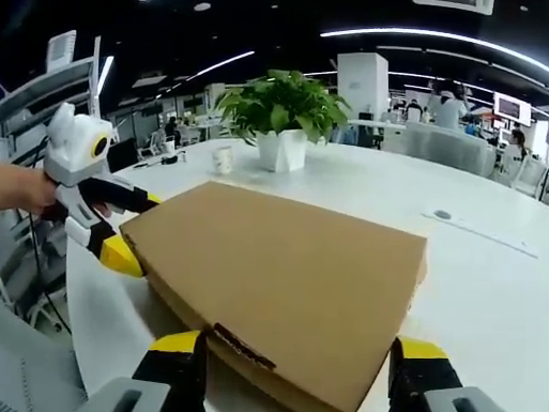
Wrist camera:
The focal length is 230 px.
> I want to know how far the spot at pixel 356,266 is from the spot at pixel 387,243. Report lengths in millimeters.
around 37 millimeters
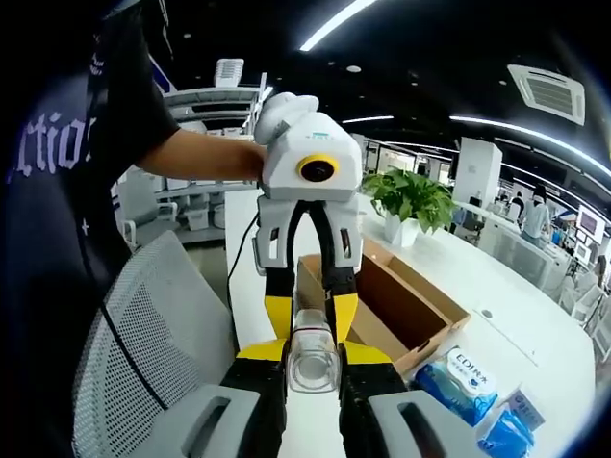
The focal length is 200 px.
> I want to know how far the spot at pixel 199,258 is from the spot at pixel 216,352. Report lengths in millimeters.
around 2143 millimeters
